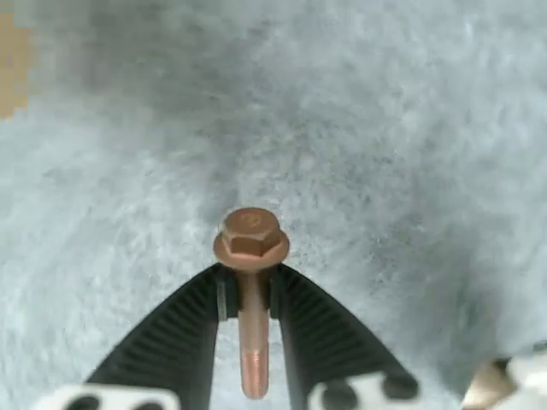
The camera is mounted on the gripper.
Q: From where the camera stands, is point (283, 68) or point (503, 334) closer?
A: Point (283, 68), it seems.
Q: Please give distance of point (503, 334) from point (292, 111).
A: It comes to 15.9 cm.
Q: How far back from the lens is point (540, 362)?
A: Roughly 19.4 cm from the viewpoint.
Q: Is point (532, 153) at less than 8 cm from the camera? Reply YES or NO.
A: NO
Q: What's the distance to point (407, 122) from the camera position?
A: Point (407, 122) sits about 16.8 cm away.
